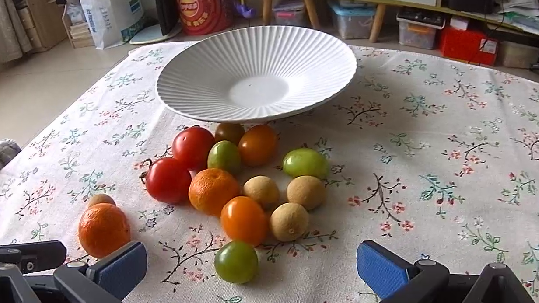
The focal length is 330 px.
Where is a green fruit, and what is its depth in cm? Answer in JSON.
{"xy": [236, 260], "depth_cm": 18.9}
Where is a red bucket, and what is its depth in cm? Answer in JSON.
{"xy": [204, 0], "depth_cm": 123.7}
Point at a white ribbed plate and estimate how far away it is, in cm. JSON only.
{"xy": [255, 73], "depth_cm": 36.6}
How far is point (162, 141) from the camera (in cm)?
31.6
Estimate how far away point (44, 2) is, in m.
1.59
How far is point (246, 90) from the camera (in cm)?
34.7
